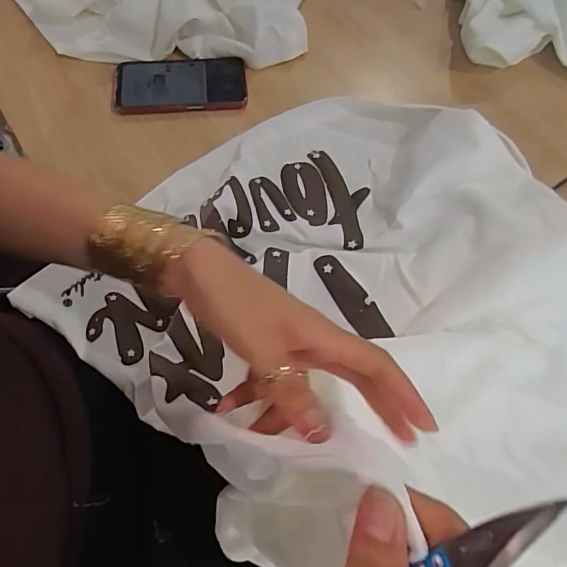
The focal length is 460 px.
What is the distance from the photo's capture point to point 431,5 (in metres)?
0.614

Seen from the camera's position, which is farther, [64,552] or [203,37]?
[203,37]

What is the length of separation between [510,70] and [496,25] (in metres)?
0.060

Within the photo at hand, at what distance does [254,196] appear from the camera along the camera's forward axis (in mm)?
492

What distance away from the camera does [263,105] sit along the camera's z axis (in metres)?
0.541

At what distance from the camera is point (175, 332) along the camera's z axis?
401 mm

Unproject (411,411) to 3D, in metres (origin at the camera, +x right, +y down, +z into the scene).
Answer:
(0.068, 0.067, 0.275)

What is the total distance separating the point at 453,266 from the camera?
474 mm

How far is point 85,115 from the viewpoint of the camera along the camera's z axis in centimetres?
52.8

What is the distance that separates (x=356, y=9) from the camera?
1.956 ft

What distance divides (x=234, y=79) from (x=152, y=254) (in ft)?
1.138

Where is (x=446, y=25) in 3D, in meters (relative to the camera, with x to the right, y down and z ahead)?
(0.216, -0.353, 0.605)

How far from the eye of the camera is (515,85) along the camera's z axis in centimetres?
57.6

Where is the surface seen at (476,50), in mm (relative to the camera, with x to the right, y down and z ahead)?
(224, -281, 538)

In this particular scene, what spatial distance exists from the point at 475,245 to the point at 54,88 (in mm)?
530

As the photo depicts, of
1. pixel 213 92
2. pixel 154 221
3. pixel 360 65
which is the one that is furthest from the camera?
pixel 360 65

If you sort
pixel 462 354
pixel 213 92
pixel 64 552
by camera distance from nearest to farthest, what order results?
pixel 64 552 < pixel 462 354 < pixel 213 92

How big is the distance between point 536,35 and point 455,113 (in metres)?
0.180

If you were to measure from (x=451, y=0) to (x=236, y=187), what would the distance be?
1.403ft

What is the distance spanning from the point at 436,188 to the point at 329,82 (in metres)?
0.205

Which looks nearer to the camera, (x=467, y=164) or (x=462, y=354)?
(x=462, y=354)

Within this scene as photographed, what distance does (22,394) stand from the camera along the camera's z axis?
303 mm

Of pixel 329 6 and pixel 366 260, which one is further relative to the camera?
pixel 329 6
